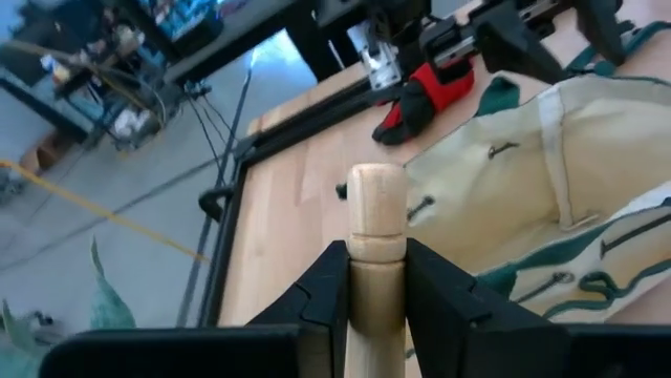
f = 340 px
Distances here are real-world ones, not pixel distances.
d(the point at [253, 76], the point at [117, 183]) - 1.83 m
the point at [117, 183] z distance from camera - 3.58 m
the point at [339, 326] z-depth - 0.07 m
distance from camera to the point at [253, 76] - 3.59 m
